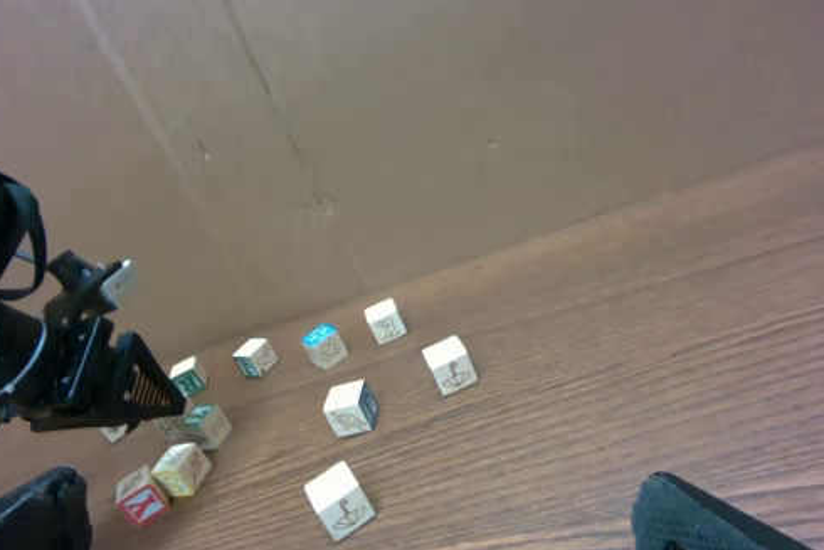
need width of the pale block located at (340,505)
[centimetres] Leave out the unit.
2.9
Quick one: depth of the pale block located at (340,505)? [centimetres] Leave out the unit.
33.2
